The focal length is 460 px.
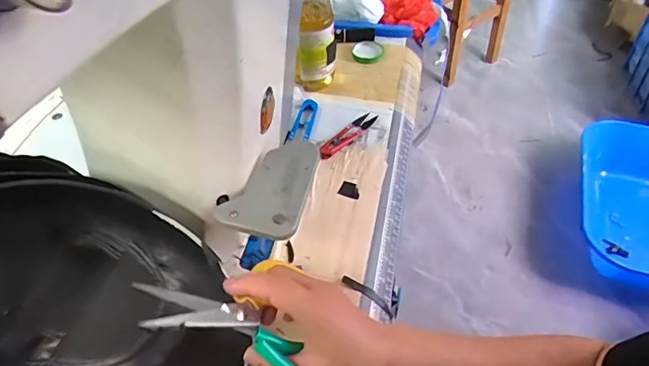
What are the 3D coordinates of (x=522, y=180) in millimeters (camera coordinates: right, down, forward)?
(687, -10, 1590)

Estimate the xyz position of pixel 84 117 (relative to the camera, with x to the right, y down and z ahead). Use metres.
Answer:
(-0.183, -0.050, 0.348)

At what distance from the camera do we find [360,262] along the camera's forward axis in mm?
462

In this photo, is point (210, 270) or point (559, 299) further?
point (559, 299)

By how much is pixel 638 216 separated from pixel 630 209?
0.028 meters

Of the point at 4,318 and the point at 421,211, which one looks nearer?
the point at 4,318

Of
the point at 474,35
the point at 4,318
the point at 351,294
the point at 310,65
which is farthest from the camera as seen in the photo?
the point at 474,35

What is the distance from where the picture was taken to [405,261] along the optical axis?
4.373 ft

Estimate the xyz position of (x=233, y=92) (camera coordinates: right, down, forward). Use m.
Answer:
(-0.064, -0.064, 0.324)

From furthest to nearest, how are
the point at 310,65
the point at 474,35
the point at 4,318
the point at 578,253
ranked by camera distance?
1. the point at 474,35
2. the point at 578,253
3. the point at 310,65
4. the point at 4,318

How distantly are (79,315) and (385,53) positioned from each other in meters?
0.528

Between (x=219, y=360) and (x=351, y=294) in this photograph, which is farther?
(x=351, y=294)

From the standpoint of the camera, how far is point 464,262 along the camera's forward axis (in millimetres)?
1313

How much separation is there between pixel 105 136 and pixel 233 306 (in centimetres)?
16.6

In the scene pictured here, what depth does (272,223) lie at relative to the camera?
1.241 ft

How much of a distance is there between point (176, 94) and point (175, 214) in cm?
13.1

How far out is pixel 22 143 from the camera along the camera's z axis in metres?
0.600

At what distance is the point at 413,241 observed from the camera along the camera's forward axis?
1.342m

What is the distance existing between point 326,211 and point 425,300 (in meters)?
0.875

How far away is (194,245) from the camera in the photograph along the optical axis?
0.363m

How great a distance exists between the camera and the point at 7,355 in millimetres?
329

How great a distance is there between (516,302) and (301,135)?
931mm

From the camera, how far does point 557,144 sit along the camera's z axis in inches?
65.64
